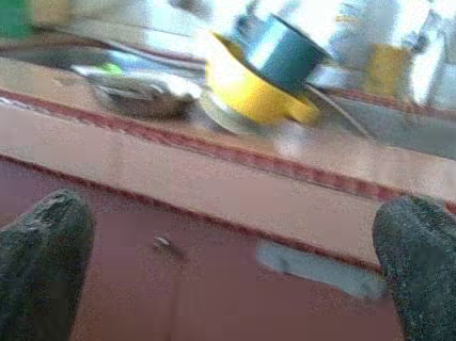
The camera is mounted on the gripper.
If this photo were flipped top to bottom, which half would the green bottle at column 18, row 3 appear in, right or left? left
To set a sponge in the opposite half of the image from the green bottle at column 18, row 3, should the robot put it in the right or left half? right
